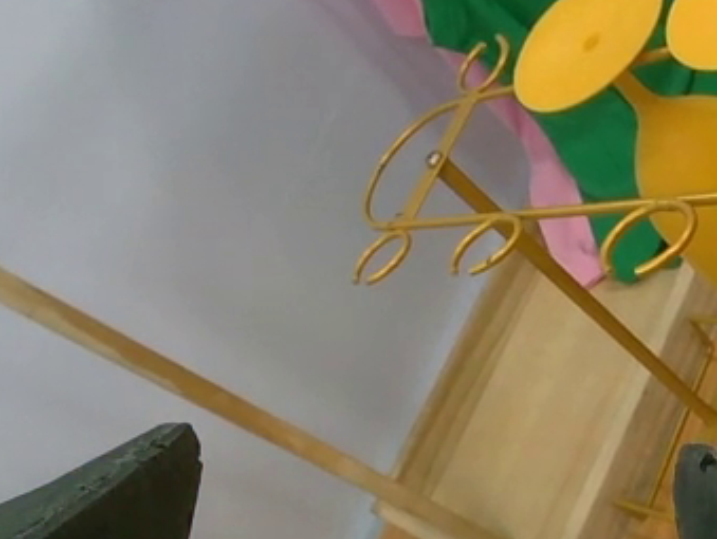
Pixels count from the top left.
Query: Checking: how far is the surface at (94,225) from my camera right now? Measure in cm.
Result: approximately 70.7 centimetres
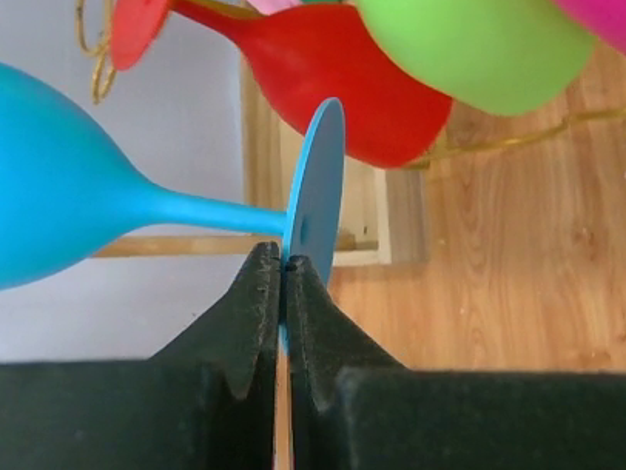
Query: Checking: how far is the surface at (558,305) from my camera right now? Measure in cm.
Result: approximately 47.8 centimetres
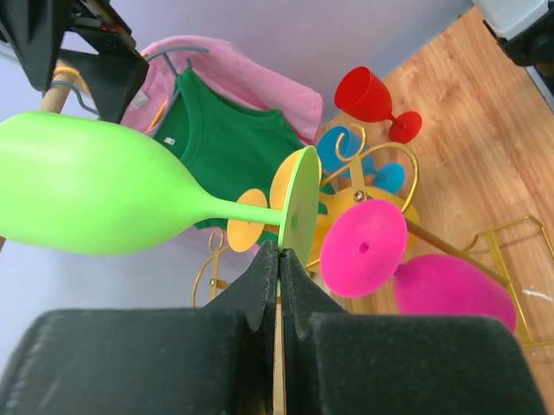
Query: Checking: how far is the surface at (537,282) from my camera right now? Measure in cm.
Result: approximately 43.7 centimetres
